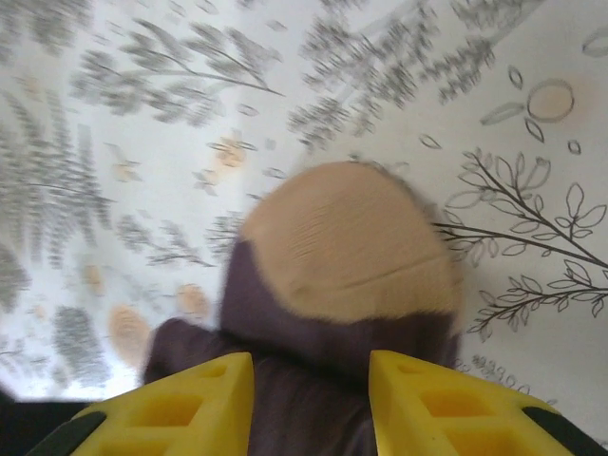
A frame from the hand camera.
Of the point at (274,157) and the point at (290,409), the point at (290,409) is higher.
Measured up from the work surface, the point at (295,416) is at 27 mm.
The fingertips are 34 mm off the work surface.
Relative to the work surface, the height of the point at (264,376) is 22 mm.
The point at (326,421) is 25 mm above the work surface.
